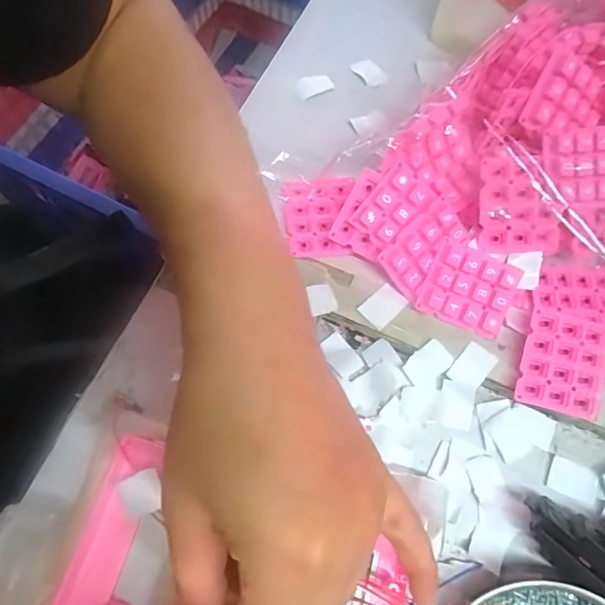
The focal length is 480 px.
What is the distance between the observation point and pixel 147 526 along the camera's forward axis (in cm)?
25.2

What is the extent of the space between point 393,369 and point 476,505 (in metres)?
0.09

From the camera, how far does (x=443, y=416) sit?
302 millimetres

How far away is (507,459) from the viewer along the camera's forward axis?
0.30m

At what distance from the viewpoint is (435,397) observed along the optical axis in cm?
30.4

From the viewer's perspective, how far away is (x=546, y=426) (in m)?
0.30

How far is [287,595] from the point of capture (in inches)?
5.70

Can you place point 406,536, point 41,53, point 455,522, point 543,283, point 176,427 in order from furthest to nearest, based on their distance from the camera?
point 543,283
point 455,522
point 41,53
point 406,536
point 176,427

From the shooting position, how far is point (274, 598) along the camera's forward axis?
145 millimetres

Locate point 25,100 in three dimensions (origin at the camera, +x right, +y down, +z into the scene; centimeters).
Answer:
(-48.8, -35.7, 84.4)

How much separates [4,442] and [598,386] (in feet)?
1.34

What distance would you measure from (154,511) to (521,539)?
8.26 inches

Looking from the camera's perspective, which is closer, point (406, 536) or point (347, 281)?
point (406, 536)

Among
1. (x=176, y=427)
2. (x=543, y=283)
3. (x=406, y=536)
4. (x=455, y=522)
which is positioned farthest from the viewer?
(x=543, y=283)

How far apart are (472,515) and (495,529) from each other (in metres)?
0.01

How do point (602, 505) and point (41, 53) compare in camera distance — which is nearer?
point (41, 53)

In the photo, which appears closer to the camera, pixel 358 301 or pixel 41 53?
pixel 41 53

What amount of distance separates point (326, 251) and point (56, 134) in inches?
34.79

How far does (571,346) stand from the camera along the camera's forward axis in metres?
0.30

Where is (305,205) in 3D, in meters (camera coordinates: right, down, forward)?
(0.002, -0.068, 0.333)

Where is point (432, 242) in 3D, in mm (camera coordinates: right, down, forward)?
(82, -38, 303)

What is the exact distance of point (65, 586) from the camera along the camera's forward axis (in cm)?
23.5
